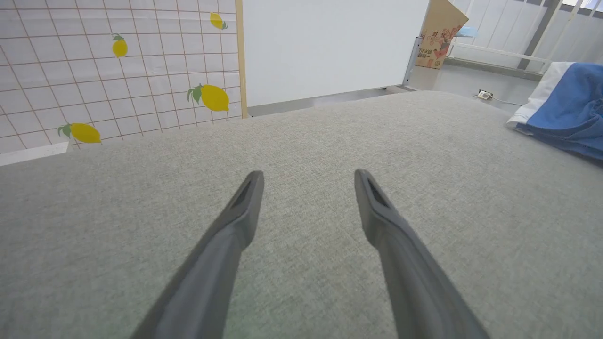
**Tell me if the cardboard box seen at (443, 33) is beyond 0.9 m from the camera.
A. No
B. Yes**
B

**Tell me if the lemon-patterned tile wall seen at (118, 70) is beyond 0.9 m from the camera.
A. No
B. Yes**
A

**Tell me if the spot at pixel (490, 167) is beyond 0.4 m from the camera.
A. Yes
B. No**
B

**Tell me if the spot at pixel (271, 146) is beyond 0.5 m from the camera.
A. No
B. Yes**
A

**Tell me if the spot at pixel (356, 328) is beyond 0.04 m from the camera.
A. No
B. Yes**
B

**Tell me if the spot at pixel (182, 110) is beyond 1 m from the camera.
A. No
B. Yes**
A

